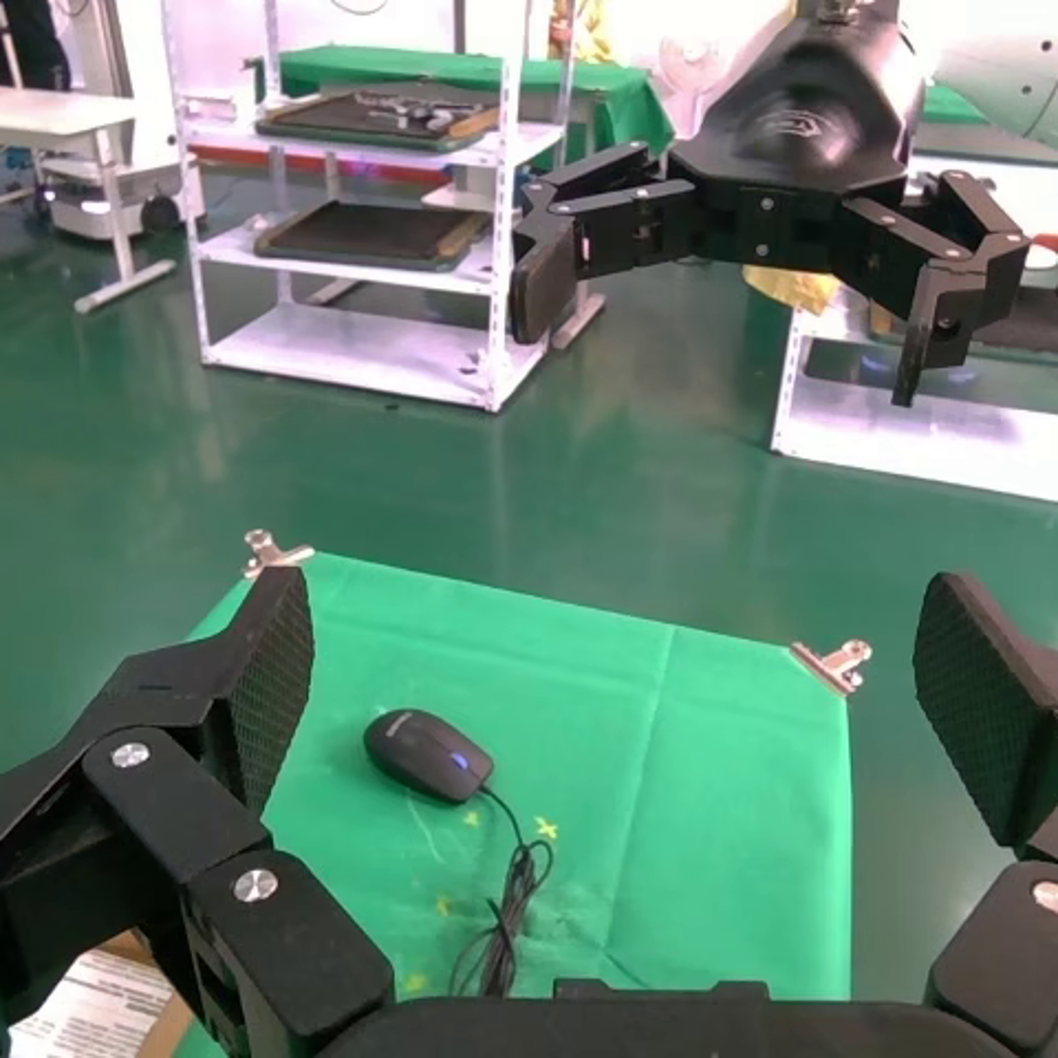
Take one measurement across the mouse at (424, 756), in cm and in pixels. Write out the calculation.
Physical size ≈ 5.5 cm
Edges: (406, 785), (446, 724)
Size in the image = sqrt((446 - 406)^2 + (785 - 724)^2) = 73 px
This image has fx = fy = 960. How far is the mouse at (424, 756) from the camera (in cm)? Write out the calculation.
Depth = focal length * physical size / size in the image = 960 * 5.5 / 73 = 72.3 cm
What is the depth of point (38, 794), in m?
0.099
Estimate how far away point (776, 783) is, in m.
0.773
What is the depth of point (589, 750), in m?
0.792
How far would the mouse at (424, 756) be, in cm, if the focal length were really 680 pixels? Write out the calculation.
Depth = focal length * physical size / size in the image = 680 * 5.5 / 73 = 51.2 cm
